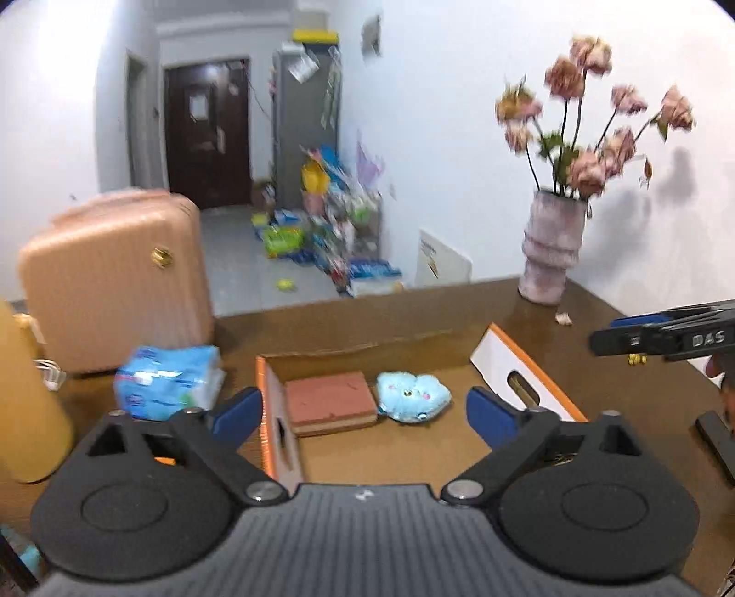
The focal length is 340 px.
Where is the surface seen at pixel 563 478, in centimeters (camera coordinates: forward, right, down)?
(5.4, 4.0, 3.5)

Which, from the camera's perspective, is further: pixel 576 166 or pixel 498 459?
pixel 576 166

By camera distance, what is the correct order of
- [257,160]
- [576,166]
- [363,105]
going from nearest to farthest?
[576,166]
[363,105]
[257,160]

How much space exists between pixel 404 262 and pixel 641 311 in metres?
1.365

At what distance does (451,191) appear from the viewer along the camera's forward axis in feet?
4.517

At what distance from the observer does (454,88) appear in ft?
3.864

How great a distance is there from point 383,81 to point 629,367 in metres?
1.964

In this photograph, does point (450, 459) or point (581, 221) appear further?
point (581, 221)

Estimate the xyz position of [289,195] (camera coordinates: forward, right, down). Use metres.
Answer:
(2.885, -0.679, -0.976)

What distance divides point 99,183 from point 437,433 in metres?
2.735

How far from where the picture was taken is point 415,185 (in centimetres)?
165.3

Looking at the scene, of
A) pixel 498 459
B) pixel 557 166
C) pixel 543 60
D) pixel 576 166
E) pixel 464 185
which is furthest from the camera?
pixel 464 185

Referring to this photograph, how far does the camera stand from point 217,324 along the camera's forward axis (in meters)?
0.581

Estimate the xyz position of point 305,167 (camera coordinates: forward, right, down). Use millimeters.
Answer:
(2604, -496, -1127)

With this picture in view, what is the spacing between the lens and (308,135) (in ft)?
8.744

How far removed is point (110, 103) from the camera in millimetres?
1829

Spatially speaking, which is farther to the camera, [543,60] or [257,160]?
[257,160]

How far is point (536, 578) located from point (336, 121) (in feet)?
10.227

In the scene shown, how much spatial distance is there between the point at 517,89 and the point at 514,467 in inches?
19.22

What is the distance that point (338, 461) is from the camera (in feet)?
1.151

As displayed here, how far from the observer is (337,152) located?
277.3cm

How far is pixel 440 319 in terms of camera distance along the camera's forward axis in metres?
0.623

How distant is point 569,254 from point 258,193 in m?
4.307
